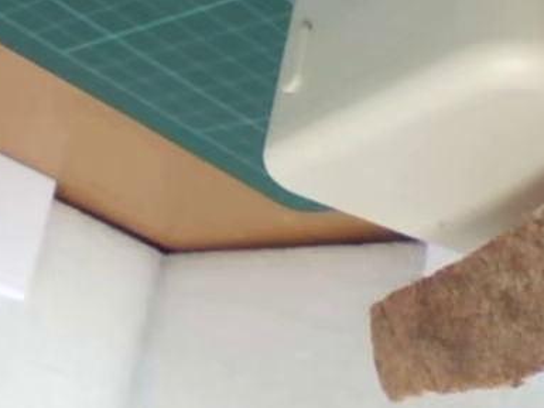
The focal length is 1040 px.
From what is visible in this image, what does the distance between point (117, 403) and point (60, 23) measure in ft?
0.93

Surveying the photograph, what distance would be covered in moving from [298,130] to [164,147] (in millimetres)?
196

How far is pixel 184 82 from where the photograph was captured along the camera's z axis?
1.293 feet

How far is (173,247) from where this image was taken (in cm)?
61.4

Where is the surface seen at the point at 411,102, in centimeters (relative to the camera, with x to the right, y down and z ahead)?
(3.1, -2.3, 24.5)

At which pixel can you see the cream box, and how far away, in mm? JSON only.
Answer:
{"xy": [483, 48], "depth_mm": 224}

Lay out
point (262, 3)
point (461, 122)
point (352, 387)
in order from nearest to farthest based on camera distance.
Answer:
point (461, 122) < point (262, 3) < point (352, 387)

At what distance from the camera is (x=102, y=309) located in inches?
22.84

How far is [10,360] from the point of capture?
0.53 meters

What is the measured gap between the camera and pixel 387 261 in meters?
0.52

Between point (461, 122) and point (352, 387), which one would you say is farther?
point (352, 387)

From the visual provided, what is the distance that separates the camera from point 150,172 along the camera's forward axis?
506 millimetres

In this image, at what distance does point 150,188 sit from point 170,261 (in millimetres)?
101

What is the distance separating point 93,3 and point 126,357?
0.29 meters

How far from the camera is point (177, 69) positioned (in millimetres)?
385

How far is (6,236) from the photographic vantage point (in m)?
0.52

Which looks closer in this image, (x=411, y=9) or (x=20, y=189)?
(x=411, y=9)

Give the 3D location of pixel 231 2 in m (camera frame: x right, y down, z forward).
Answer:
(-0.013, -0.064, 0.332)
